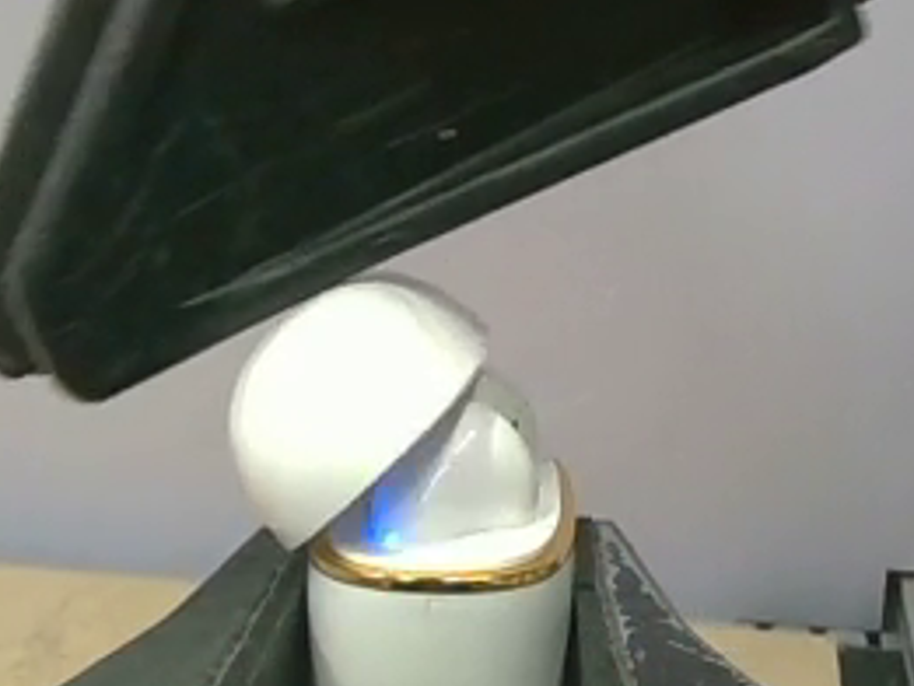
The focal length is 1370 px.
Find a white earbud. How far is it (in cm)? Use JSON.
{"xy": [386, 449], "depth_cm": 11.0}
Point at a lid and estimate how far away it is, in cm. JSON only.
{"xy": [372, 362], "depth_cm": 11.3}
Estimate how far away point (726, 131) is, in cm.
68.3
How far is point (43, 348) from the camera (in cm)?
11.3
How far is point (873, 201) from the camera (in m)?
0.683
